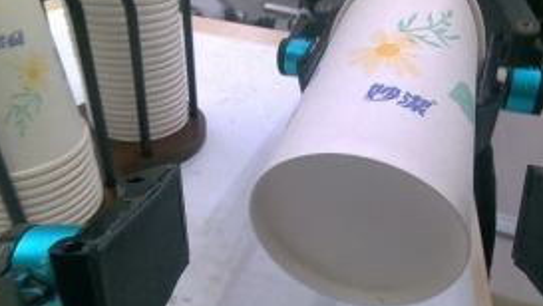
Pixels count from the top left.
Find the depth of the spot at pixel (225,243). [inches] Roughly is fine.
10 inches

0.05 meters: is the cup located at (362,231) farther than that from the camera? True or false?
true

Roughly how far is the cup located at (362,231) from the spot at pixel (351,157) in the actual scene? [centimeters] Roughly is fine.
2 centimeters

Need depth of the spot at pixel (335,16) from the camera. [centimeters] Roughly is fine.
18 centimeters

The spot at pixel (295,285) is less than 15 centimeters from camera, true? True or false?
false

